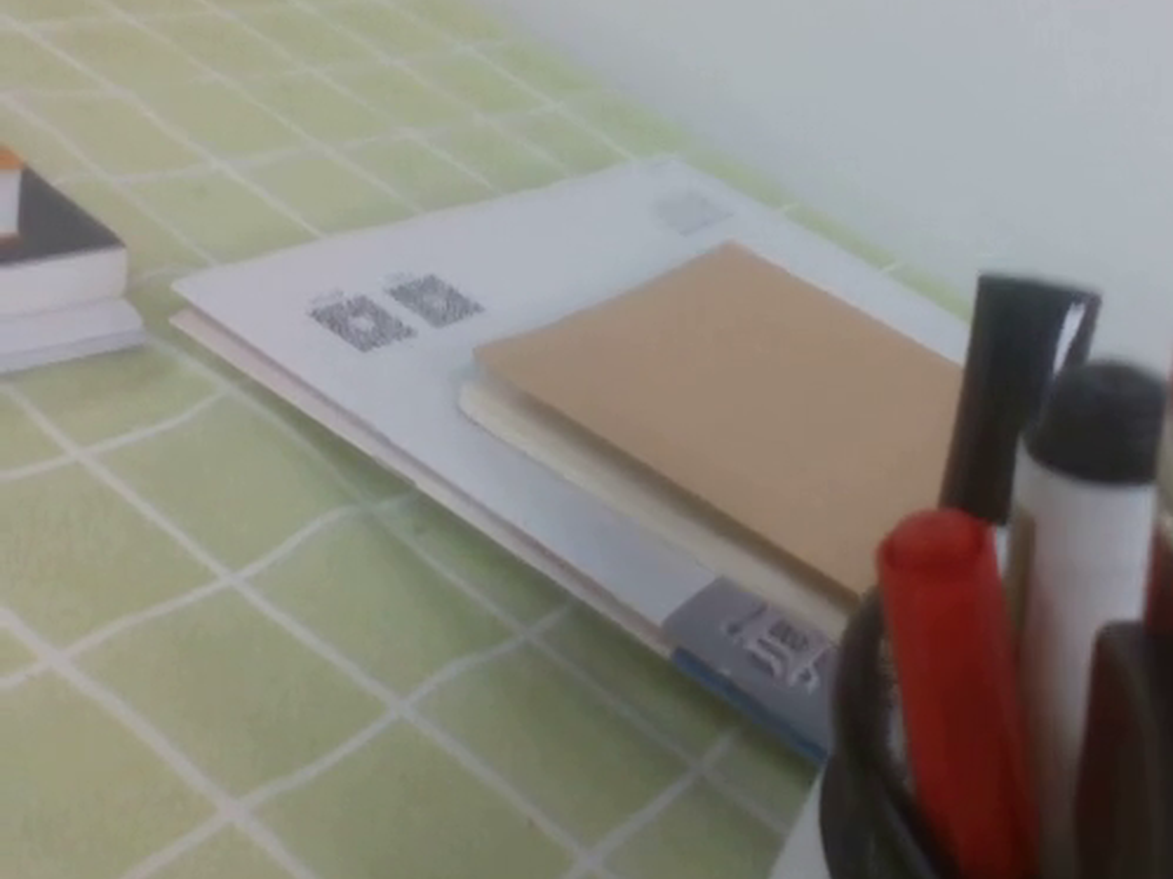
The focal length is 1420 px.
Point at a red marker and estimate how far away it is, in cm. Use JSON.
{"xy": [936, 560], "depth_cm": 14.6}
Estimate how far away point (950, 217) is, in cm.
54.0
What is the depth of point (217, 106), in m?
0.46
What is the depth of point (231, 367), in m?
0.35
